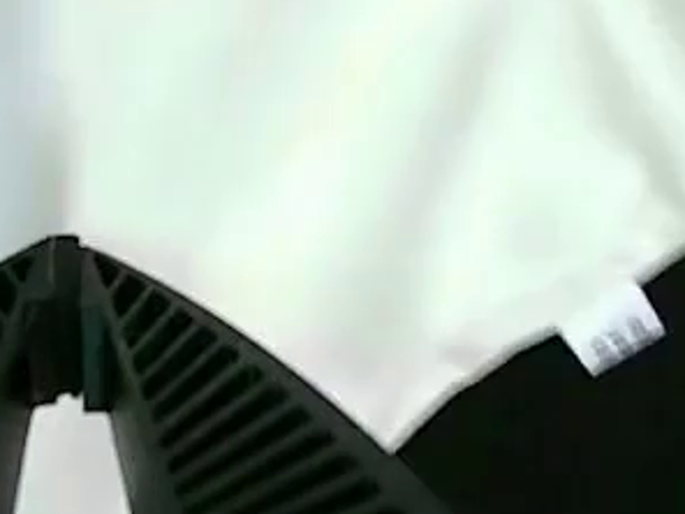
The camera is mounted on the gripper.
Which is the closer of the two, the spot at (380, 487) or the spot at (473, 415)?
The spot at (380, 487)

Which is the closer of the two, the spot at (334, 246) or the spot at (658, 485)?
The spot at (334, 246)

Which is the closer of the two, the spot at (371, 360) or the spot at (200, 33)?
The spot at (200, 33)

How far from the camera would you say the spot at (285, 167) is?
177 millimetres

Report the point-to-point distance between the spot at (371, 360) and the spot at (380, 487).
104 millimetres

